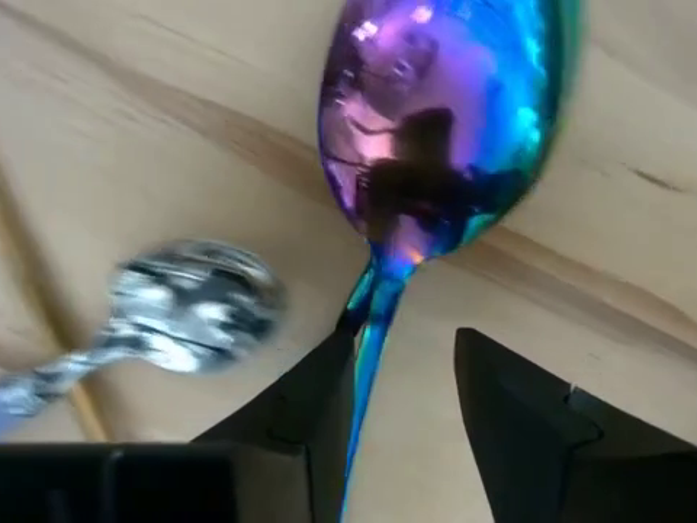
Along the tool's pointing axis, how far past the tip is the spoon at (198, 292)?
0.9 cm
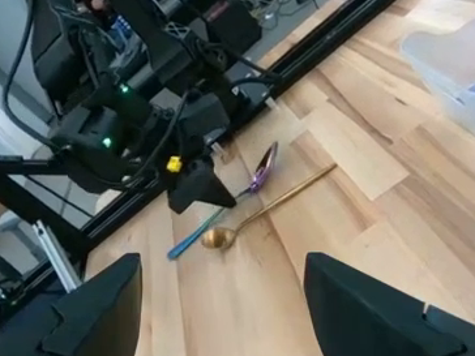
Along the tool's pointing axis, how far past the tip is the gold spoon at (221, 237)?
35.6 cm
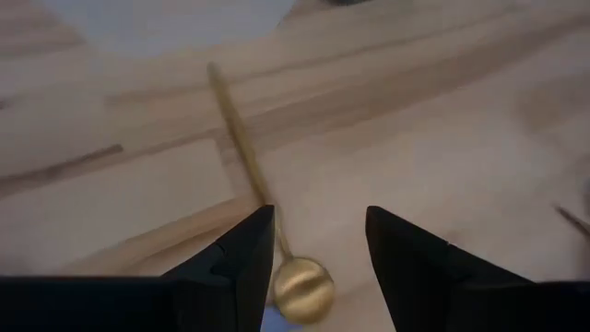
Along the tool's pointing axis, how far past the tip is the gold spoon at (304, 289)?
5.8 cm
